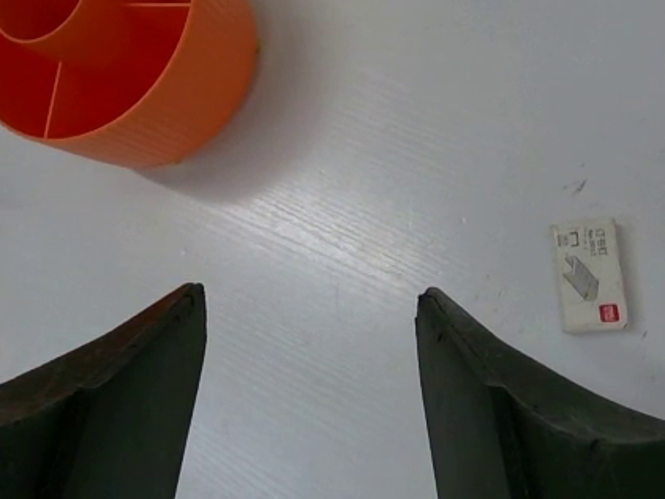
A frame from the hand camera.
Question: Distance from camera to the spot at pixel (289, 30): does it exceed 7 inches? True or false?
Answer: True.

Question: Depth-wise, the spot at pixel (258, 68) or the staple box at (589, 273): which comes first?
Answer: The staple box at (589, 273).

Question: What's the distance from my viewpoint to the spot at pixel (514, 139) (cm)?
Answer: About 33.5 centimetres.

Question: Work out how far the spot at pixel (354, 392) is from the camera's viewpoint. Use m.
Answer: About 0.350 metres.

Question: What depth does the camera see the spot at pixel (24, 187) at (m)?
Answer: About 0.437 metres.

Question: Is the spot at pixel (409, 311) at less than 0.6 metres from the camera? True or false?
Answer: True.

